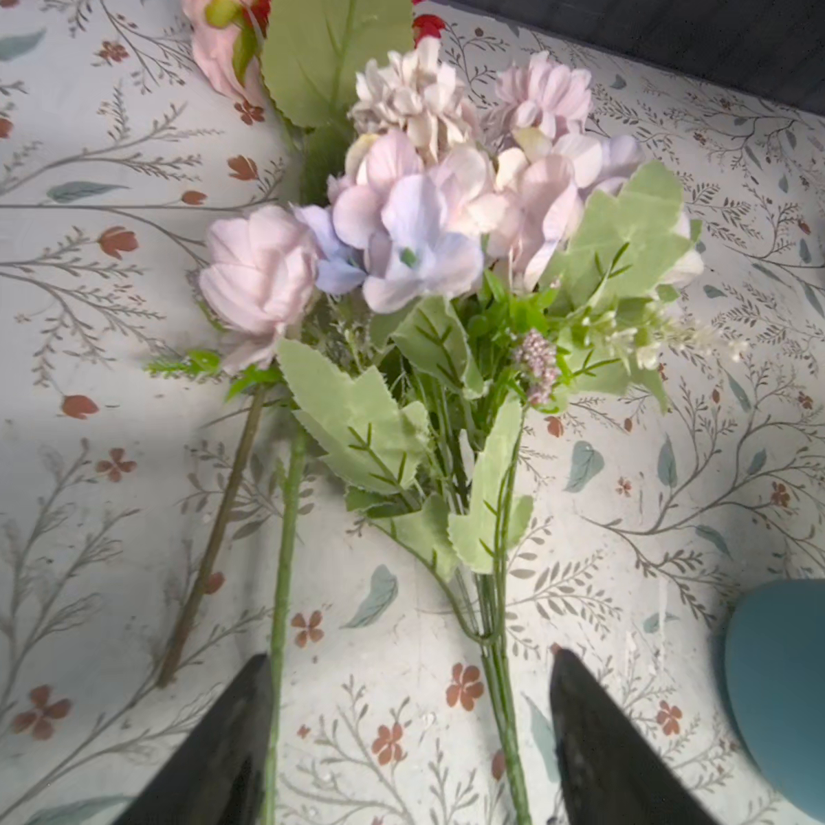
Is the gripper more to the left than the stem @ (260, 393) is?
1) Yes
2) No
2
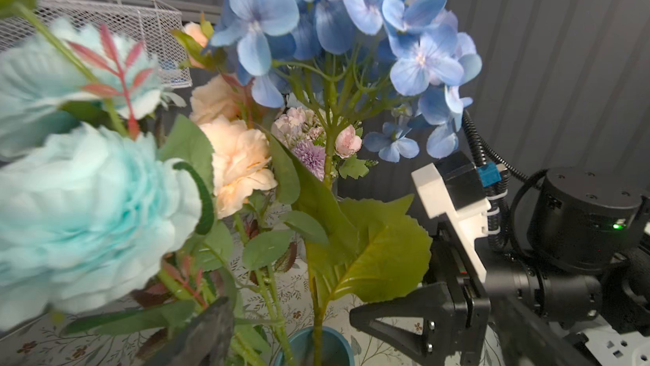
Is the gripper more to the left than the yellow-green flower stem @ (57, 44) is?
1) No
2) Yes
1
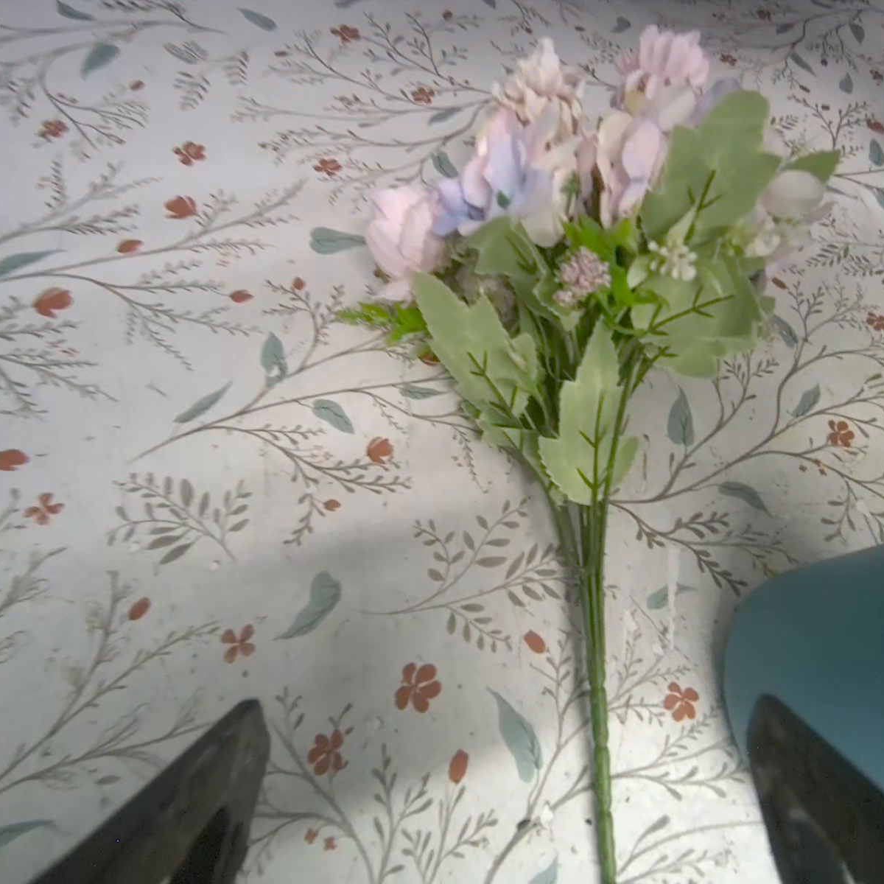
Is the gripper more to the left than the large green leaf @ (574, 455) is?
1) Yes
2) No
1
